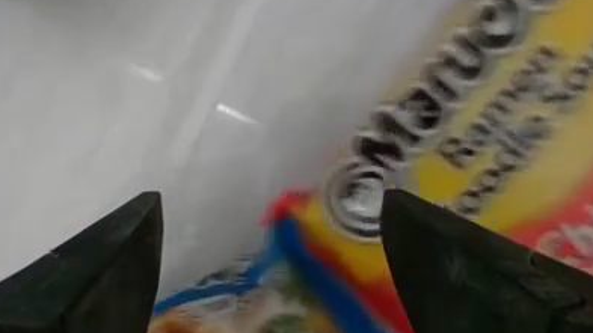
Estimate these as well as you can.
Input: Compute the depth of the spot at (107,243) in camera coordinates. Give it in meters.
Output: approximately 0.076 m
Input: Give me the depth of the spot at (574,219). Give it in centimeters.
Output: approximately 12.8 cm
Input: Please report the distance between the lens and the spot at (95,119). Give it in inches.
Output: approximately 6.3 in
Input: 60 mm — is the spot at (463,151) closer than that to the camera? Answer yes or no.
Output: no
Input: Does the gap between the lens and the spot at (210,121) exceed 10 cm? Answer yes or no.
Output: yes
